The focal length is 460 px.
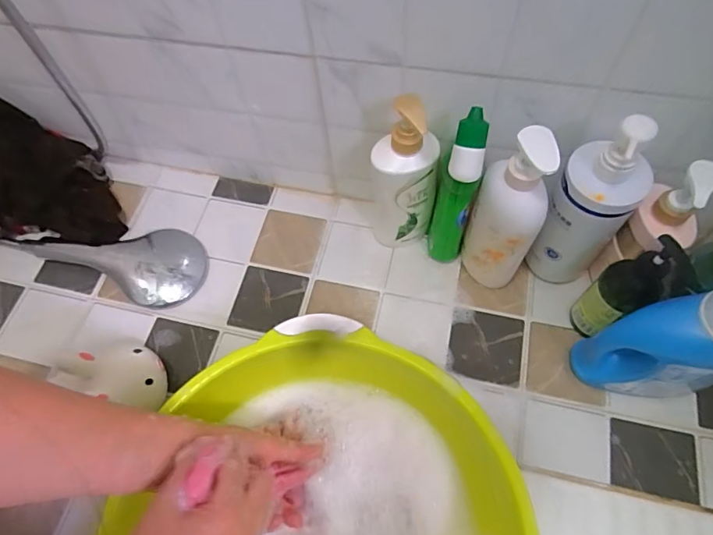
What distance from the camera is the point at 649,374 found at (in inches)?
19.45

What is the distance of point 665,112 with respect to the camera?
18.50 inches

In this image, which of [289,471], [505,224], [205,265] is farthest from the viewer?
[205,265]

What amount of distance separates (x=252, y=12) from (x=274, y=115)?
14.2cm

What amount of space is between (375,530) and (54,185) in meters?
0.662

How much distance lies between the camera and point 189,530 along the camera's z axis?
320 mm

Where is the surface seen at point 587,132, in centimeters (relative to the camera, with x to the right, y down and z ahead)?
(25.5, -14.9, 51.0)

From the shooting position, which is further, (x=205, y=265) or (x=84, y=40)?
(x=205, y=265)

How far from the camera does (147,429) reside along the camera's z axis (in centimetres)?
36.1

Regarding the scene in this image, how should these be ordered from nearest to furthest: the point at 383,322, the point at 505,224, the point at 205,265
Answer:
the point at 505,224 → the point at 383,322 → the point at 205,265

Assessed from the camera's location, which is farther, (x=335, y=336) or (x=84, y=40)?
(x=84, y=40)

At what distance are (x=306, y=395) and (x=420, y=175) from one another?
0.285m

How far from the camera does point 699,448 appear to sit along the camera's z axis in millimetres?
542

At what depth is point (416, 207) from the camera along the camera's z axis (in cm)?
59.2

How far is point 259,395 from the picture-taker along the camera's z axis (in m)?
0.516

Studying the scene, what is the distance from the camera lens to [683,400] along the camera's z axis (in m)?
0.566

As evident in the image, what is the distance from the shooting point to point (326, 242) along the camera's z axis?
2.255 ft

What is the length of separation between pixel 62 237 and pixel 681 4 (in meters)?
0.796

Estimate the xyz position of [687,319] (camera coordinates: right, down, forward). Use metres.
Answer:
(0.313, 0.049, 0.436)

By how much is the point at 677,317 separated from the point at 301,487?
0.411 m

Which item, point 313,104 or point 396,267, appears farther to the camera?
point 396,267

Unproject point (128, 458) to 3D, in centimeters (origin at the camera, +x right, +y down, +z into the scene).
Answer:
(-17.2, 14.5, 34.8)

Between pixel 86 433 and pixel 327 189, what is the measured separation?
474 millimetres
